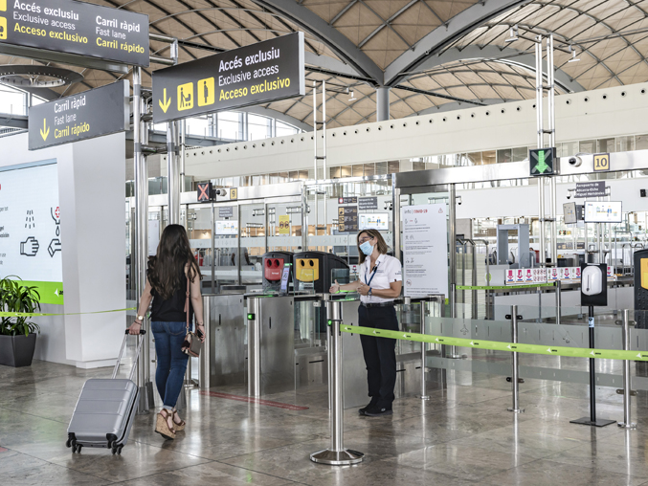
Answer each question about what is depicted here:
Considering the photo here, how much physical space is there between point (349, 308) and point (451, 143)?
1873cm

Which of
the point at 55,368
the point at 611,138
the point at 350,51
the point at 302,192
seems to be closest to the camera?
the point at 55,368

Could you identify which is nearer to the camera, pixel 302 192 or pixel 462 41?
pixel 302 192

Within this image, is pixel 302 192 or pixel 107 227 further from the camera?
pixel 302 192

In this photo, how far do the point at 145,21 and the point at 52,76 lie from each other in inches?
120

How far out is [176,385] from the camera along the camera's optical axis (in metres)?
5.59

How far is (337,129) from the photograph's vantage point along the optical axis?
27.8 meters

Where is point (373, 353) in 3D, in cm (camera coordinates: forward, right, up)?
(652, 44, -98)

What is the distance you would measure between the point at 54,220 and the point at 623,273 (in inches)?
434

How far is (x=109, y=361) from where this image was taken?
9308 millimetres

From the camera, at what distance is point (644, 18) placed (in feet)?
101

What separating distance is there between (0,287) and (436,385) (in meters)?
5.69

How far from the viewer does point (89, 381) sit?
17.4 feet

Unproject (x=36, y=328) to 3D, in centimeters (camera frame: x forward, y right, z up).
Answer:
(983, -387, -115)

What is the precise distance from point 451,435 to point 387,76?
2561 cm

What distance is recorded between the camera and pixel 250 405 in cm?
688

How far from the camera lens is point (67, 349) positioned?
30.4ft

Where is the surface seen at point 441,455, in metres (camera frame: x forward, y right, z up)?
(4.95, 0.79, -1.44)

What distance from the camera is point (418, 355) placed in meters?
7.53

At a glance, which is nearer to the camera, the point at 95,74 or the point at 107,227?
the point at 107,227

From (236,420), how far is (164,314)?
1.22 metres

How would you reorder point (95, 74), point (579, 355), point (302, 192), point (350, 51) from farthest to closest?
point (95, 74), point (350, 51), point (302, 192), point (579, 355)

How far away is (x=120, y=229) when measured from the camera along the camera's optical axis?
31.4 feet
